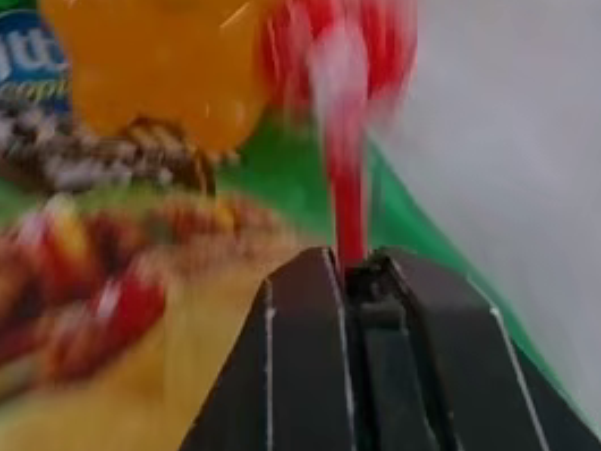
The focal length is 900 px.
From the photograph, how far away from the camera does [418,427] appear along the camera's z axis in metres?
0.066

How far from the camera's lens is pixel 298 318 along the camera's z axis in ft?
0.244

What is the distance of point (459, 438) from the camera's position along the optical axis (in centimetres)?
6.3

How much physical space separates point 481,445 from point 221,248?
9.6 cm

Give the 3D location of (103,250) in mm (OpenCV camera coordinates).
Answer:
(-33, 4, 149)

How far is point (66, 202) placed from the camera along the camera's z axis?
0.157 metres

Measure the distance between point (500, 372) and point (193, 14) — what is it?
0.127 m

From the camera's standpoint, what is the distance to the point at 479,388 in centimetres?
6.7

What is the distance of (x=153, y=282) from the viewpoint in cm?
14.6

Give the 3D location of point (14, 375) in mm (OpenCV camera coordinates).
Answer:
(-43, 23, 134)

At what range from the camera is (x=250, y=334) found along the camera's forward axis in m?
0.074

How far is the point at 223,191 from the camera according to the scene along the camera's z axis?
0.557 feet

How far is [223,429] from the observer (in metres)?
0.065

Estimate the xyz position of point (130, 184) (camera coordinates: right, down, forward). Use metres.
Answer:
(-0.031, -0.008, 0.165)
